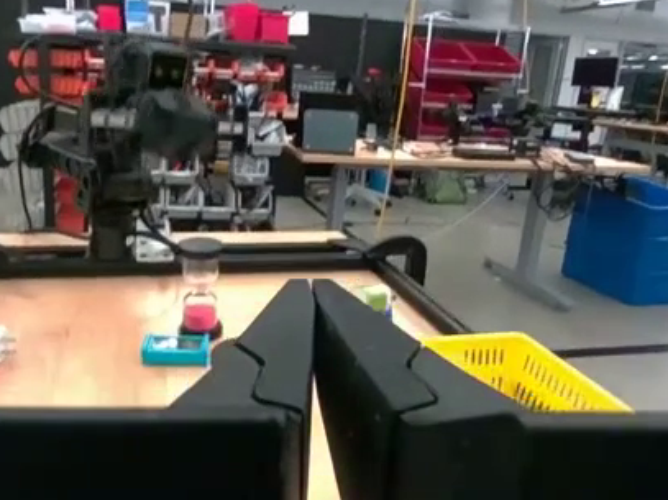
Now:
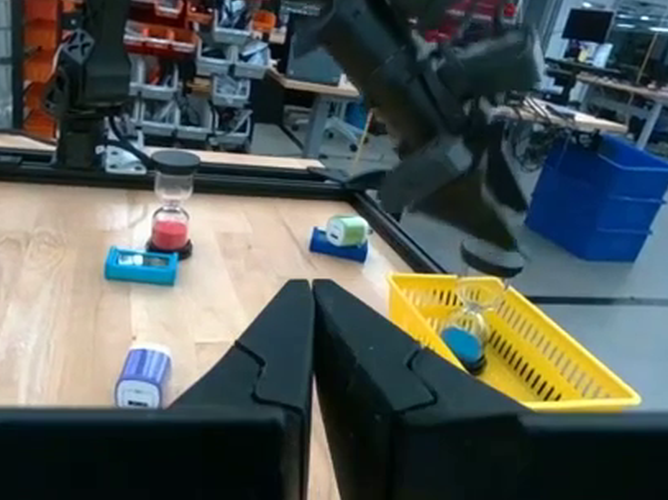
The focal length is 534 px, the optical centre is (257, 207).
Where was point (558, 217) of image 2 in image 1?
[596, 263]
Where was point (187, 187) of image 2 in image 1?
[214, 270]
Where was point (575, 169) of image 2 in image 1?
[605, 214]
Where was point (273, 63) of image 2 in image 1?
[289, 139]
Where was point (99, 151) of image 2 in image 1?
[129, 242]
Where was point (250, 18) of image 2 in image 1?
[263, 100]
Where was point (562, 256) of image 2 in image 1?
[606, 304]
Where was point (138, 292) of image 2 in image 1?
[174, 375]
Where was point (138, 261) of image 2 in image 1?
[172, 344]
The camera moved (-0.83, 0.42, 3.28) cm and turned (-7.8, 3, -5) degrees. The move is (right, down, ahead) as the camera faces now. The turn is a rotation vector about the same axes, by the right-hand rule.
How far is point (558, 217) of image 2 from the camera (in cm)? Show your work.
Match in image 1: (596, 263)
Lens distortion: small
Without the rotation = (596, 263) rotated by (7.8, -3, 5) degrees = (553, 217)
Disparity in x = 553 - 558 = -5 px, too small to triangulate
Estimated depth: about 284.7 cm
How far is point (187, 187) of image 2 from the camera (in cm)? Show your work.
Match in image 1: (214, 270)
Lens distortion: small
Without the rotation = (214, 270) rotated by (7.8, -3, 5) degrees = (184, 192)
Disparity in y = 192 - 187 = 5 px, too small to triangulate
Estimated depth: about 51.4 cm
